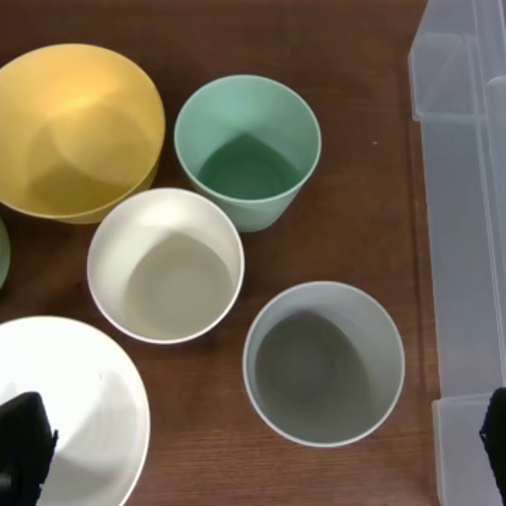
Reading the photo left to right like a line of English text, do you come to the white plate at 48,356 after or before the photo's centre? before
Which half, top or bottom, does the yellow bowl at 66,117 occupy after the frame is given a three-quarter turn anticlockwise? top
